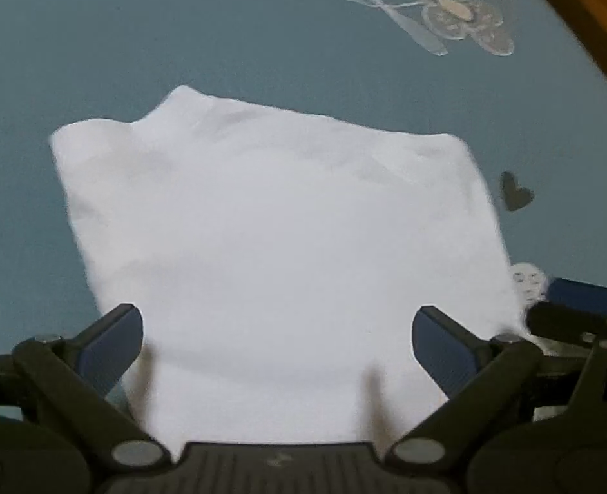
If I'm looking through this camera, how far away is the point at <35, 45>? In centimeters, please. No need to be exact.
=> 23 cm.
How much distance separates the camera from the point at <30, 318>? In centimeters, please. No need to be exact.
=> 18 cm.
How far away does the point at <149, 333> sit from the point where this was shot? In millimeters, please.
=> 189 mm.
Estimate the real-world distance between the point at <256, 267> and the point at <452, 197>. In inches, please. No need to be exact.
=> 6 in.
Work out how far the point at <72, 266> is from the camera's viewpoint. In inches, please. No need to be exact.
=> 8 in.
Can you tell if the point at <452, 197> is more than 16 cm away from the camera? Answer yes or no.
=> Yes.
